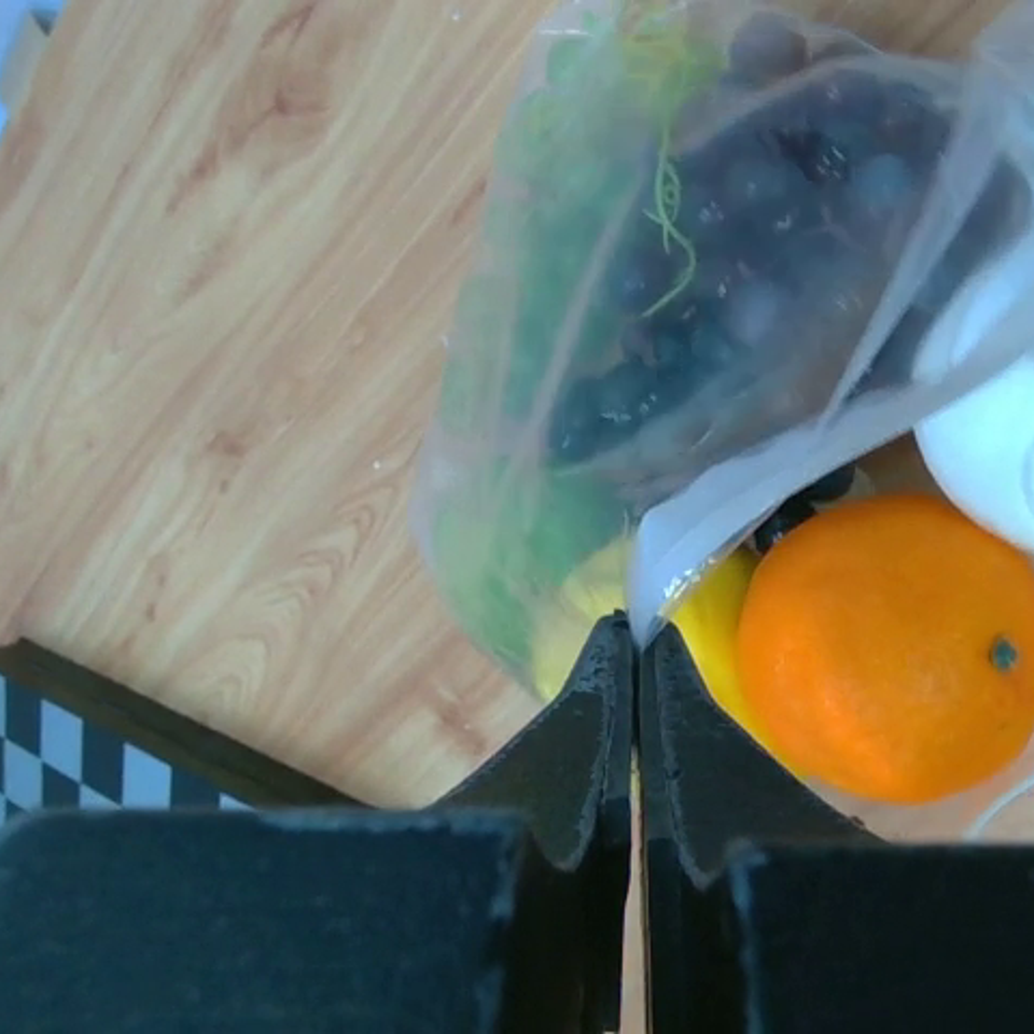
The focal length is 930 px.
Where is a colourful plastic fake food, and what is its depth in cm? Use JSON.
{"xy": [895, 623], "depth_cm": 23.3}
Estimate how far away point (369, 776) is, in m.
0.429
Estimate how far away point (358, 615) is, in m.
0.420
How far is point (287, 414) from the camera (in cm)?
42.6
